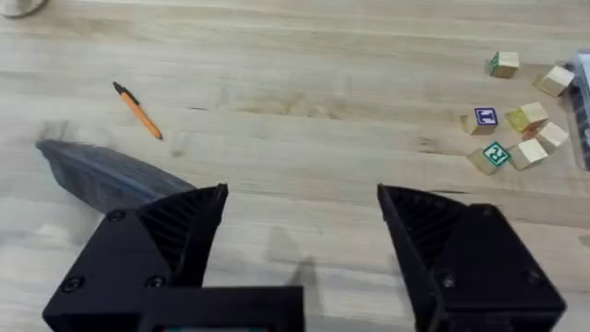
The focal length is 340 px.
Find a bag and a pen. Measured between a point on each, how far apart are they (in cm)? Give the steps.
Bag: pixel (102, 175), depth ≈ 42.2 cm
Pen: pixel (139, 111), depth ≈ 54.8 cm
Difference across the image ≈ 10.0 cm
Depth difference = 54.8 − 42.2 = 12.6 cm
Total distance = √(difference across the image² + depth difference²) = √(10.0² + 12.6²) = 16.1 cm
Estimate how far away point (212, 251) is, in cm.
45.8
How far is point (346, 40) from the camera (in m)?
0.597
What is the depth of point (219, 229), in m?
0.470
